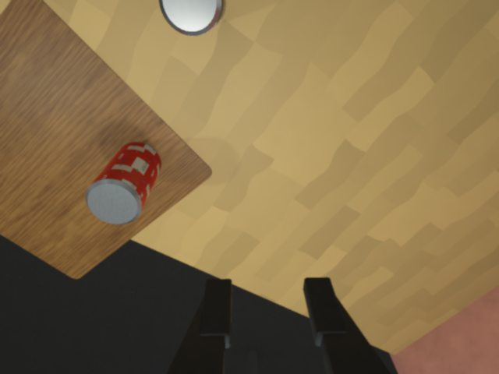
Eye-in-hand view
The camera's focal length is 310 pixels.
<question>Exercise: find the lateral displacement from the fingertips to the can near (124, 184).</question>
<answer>left: 0.15 meters</answer>
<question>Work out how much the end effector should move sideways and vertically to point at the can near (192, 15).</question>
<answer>left: 0.05 meters, then up: 0.09 meters</answer>
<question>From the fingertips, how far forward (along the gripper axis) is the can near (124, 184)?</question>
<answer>~0.23 meters</answer>
